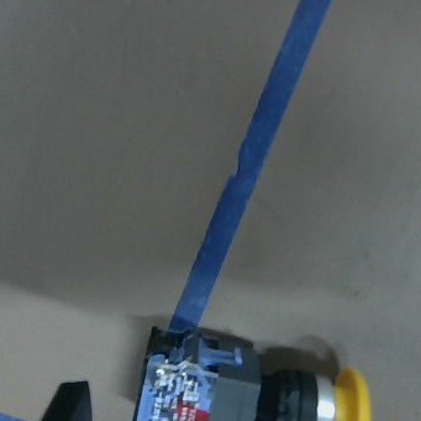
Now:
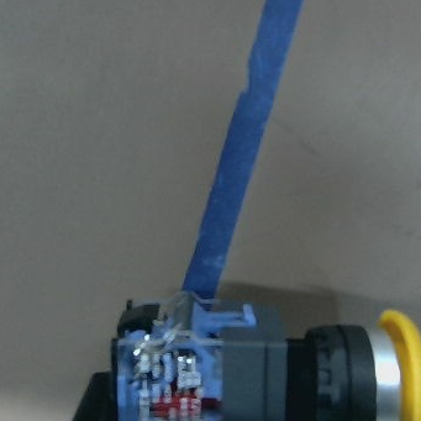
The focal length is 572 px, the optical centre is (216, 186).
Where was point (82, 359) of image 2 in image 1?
[87, 369]
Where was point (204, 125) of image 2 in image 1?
[199, 197]
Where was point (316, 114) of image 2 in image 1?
[288, 196]
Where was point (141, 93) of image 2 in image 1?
[153, 169]
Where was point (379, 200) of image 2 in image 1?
[333, 266]
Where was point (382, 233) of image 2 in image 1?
[332, 292]
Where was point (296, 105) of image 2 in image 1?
[273, 188]
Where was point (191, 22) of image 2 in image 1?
[197, 118]
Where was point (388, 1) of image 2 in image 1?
[352, 114]
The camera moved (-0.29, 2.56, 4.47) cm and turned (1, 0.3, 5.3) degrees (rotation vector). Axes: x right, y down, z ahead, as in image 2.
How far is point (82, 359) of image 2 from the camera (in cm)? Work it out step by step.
Same point in image 1: (87, 369)
Lens distortion: small
With the camera's turn undone = (87, 369) rotated by (-1, -0.3, -5.3) degrees = (101, 392)
Disparity in y = 392 - 359 = 33 px
Pixels from centre = 392 - 186 = 206 px
Depth = (focal length * move down - pixels from centre * move ahead) / disparity = (572 * 2.56 - 206 * 4.47) / 33 = (1464.32 - 920.82) / 33 = 543.5 / 33 = 16.5 cm
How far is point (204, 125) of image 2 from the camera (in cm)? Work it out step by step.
Same point in image 1: (199, 197)
Lens distortion: small
With the camera's turn undone = (199, 197) rotated by (-1, -0.3, -5.3) degrees = (198, 209)
Disparity in y = 209 - 125 = 84 px
Pixels from centre = 209 - 186 = 23 px
Depth = (focal length * move down - pixels from centre * move ahead) / disparity = (572 * 2.56 - 23 * 4.47) / 84 = (1464.32 - 102.81) / 84 = 1361.51 / 84 = 16.2 cm
